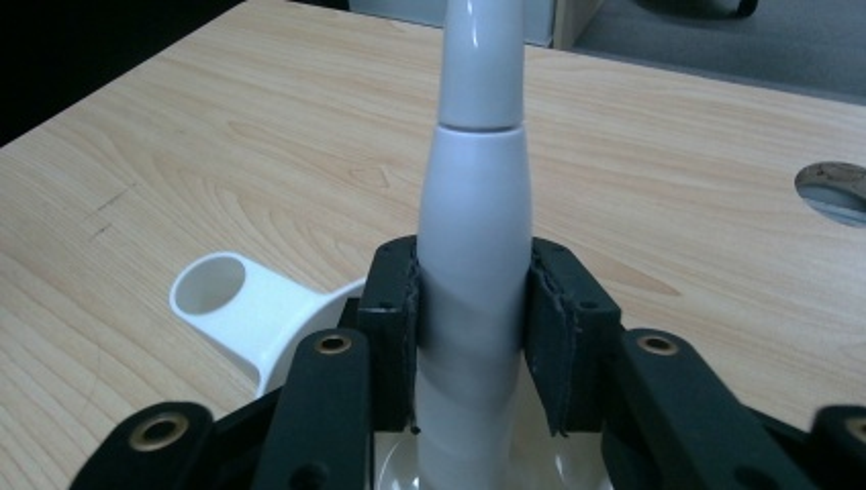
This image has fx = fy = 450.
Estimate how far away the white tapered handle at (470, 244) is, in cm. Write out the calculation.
True size ≈ 2.2 cm
Endpoints: (417, 244), (529, 245)
Size in pixels = sqrt((529 - 417)^2 + (245 - 244)^2) = 112 px
Distance = focal length * true size / size in pixels = 450 * 2.2 / 112 = 8.8 cm
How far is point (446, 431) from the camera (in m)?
0.091
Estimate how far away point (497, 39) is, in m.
0.072
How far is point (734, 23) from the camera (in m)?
1.415
